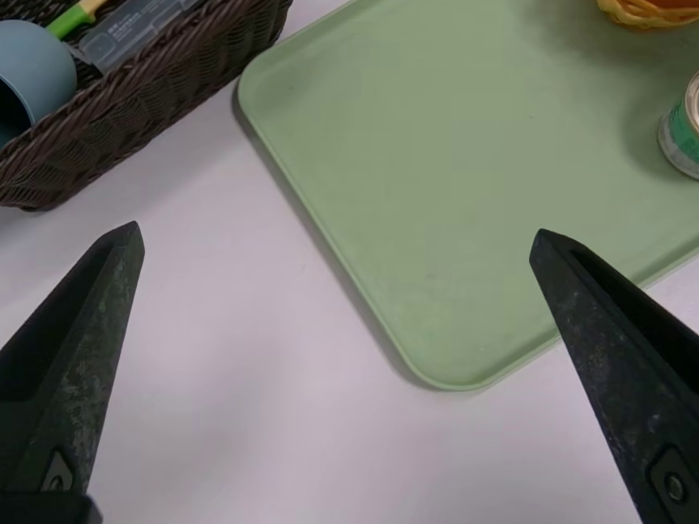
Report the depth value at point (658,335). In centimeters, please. The camera sees point (658,335) at a depth of 9.4 cm.
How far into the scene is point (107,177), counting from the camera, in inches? Point (107,177) is at a depth of 14.4 in.
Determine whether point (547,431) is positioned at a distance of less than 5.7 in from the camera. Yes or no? No
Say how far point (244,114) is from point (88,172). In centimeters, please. Measured in 3D, the distance from point (244,114) to point (88,172) is 11.7 cm.
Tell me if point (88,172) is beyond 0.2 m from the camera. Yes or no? Yes
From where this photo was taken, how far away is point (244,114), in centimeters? Seen from the camera, point (244,114) lies at a depth of 37.4 cm.
